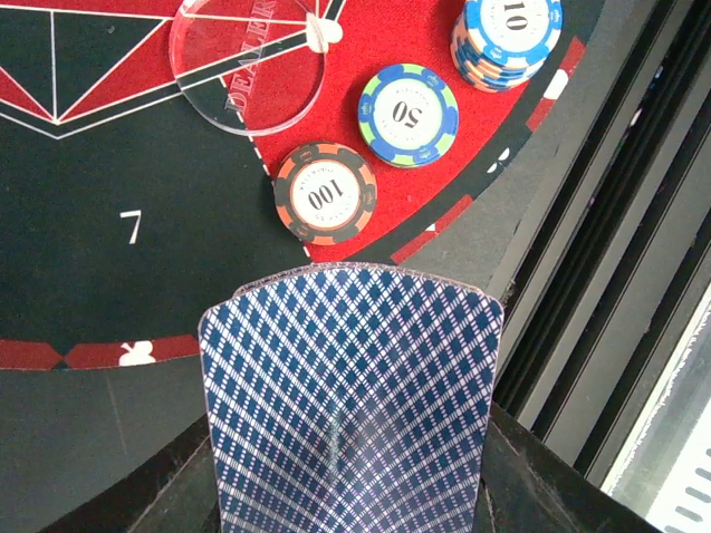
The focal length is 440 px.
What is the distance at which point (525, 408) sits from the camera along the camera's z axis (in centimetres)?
20.8

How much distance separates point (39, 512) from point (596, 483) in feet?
0.844

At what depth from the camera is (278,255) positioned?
186 mm

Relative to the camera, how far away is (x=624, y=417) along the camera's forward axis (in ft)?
0.704

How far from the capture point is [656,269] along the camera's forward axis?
0.210 meters

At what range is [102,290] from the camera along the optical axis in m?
0.178

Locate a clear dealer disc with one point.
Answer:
(246, 60)

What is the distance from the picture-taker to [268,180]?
0.183 m

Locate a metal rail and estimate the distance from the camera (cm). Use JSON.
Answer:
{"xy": [624, 279], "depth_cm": 20.9}

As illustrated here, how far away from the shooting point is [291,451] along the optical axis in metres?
0.077

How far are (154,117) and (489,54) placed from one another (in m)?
0.136

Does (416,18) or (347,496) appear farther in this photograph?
(416,18)

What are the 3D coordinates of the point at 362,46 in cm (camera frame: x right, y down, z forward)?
(0.3, -9.3, 18.4)

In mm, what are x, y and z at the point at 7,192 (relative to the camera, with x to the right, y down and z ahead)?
(-137, -29, 171)

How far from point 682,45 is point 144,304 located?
0.271 m

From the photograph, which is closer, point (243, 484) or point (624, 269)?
point (243, 484)

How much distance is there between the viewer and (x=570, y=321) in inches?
8.16

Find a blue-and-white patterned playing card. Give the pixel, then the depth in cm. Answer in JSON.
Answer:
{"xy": [351, 401], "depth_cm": 7.8}

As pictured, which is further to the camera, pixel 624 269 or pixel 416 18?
pixel 624 269
